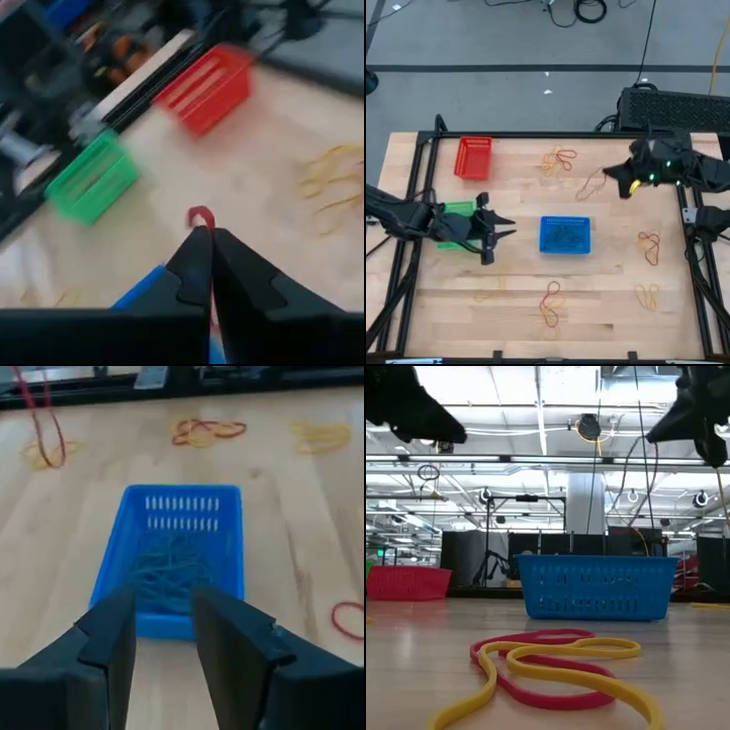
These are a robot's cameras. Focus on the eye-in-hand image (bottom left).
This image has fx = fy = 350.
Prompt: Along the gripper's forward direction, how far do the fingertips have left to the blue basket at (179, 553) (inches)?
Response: 8.9

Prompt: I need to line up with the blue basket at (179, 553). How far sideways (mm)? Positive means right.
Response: 37

